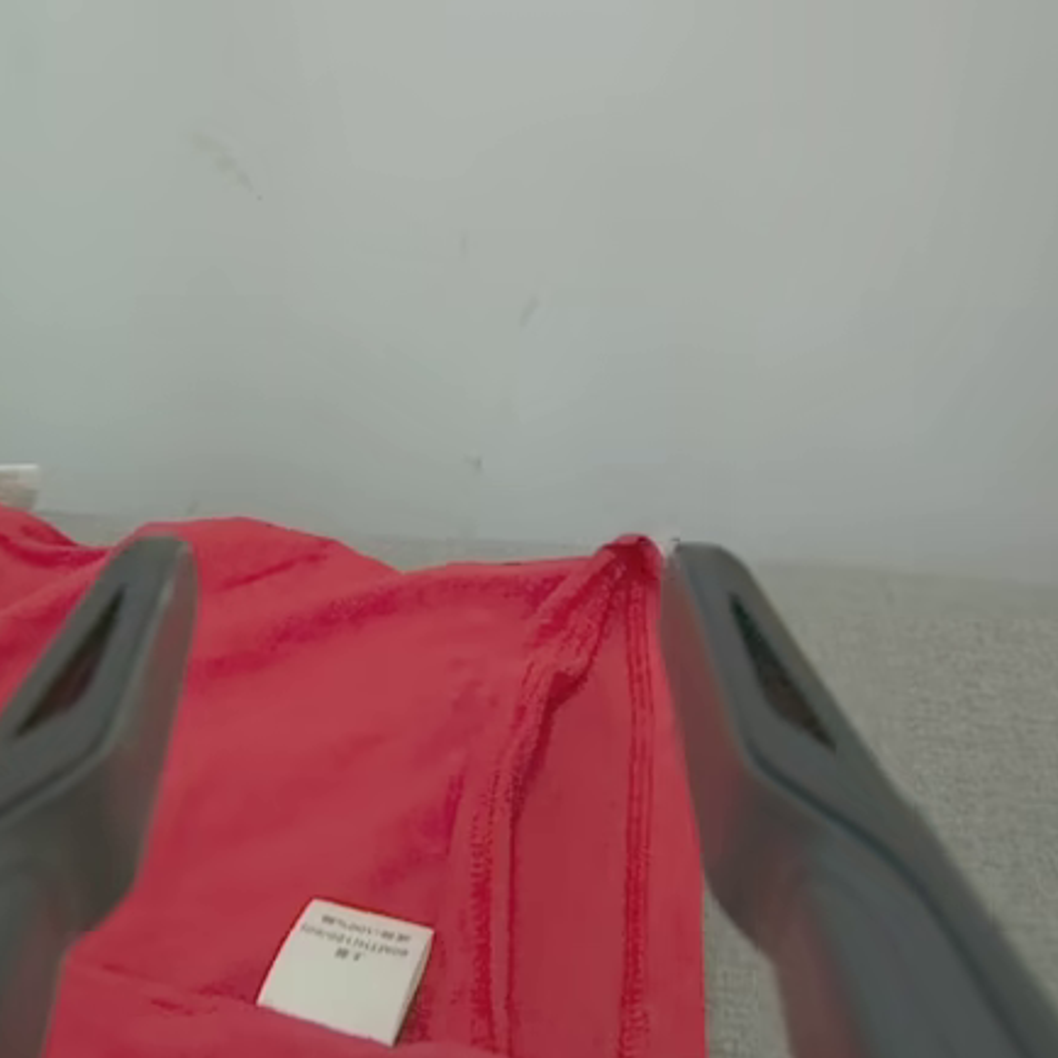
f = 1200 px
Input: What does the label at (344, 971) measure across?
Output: 27 millimetres wide.
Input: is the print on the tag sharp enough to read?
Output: No, the print is too small and blurry to read reliably.
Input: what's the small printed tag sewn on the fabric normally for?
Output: It normally gives information about the garment, such as size, material or care instructions.
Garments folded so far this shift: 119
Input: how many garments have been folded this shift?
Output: 119 garments have been folded so far this shift.
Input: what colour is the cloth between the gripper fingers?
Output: The cloth is red.
